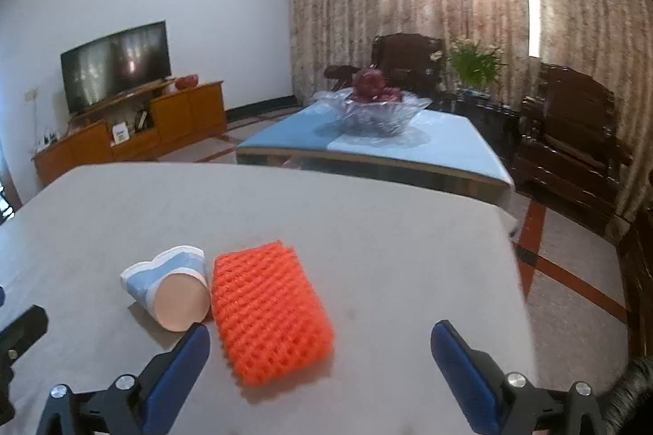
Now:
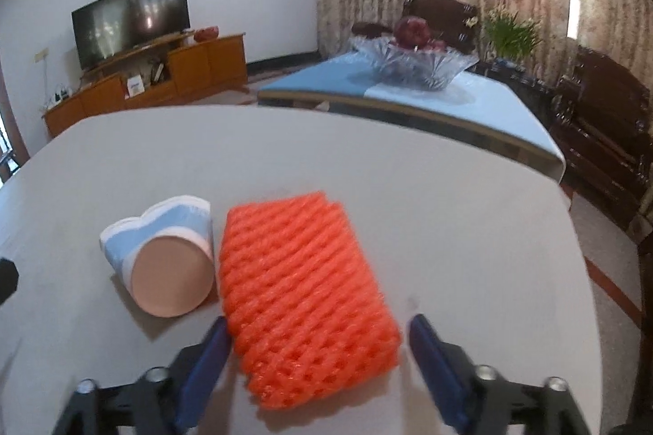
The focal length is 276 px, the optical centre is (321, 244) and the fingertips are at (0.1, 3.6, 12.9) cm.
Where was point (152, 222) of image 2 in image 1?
[162, 264]
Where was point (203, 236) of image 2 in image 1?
[201, 274]
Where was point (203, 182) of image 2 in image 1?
[195, 233]
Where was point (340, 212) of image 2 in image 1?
[292, 255]
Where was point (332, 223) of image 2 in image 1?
[286, 263]
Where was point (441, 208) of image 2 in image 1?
[380, 244]
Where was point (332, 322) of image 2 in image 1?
[284, 325]
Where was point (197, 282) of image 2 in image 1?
[200, 305]
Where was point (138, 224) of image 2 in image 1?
[151, 266]
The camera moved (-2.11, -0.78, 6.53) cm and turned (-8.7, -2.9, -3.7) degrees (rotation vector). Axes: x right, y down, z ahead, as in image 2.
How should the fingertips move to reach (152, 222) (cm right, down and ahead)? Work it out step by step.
Same point in image 1: (162, 264)
Lens distortion: too large to triangulate
Depth by eye ~ 14.5 cm
Right of the camera ~ -10.3 cm
Down from the camera ~ -1.4 cm
From the fingertips = (right, down, depth) - fingertips = (-10.3, -1.4, 14.5) - (0.1, 3.6, 12.9) = (-10.4, -5.0, 1.6) cm
Between the fingers? no
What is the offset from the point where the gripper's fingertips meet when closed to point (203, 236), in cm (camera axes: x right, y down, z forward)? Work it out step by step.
Same point in image 1: (201, 274)
Lens distortion: too large to triangulate
Depth by eye ~ 13.4 cm
Right of the camera ~ -6.2 cm
Down from the camera ~ -0.4 cm
From the fingertips = (right, down, depth) - fingertips = (-6.2, -0.4, 13.4) - (0.1, 3.6, 12.9) = (-6.3, -4.0, 0.5) cm
Between the fingers? no
